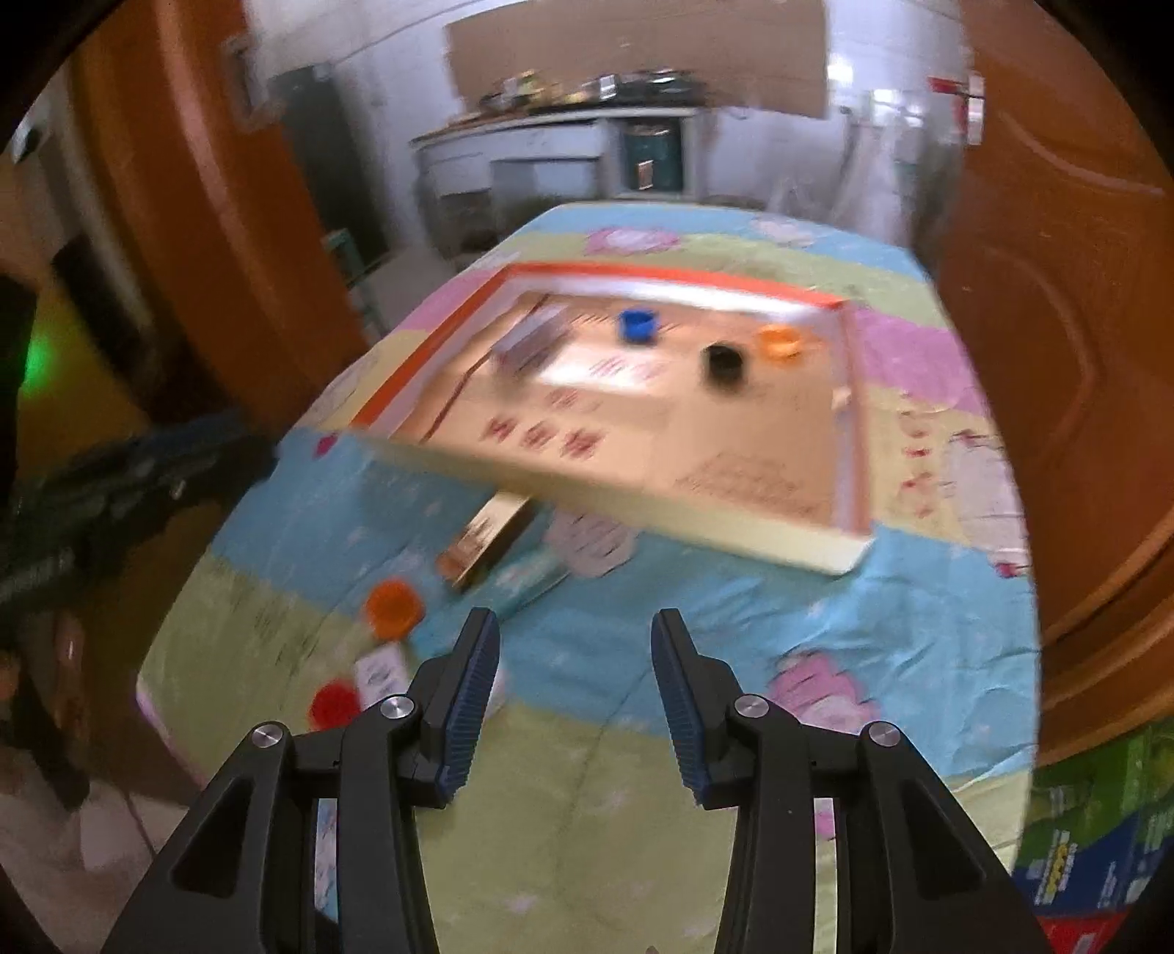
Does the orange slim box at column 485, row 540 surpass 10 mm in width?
Yes.
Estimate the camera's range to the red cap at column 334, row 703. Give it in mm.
About 179 mm.
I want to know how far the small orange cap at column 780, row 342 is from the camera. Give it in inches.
About 11.1 in.
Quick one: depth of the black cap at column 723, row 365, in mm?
About 266 mm.
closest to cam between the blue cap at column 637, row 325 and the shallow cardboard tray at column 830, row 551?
The shallow cardboard tray.
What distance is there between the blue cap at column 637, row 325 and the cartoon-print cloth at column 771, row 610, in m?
About 0.220 m.
